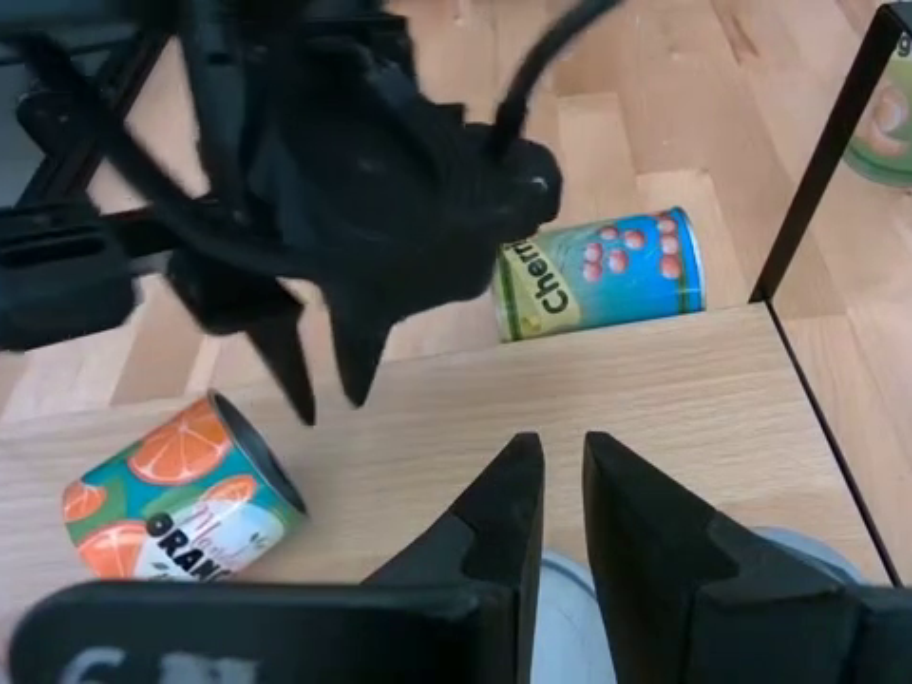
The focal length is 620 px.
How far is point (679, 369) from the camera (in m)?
0.272
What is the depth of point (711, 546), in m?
0.066
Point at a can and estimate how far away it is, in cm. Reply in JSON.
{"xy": [599, 274], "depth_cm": 28.7}
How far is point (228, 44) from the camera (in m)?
0.151
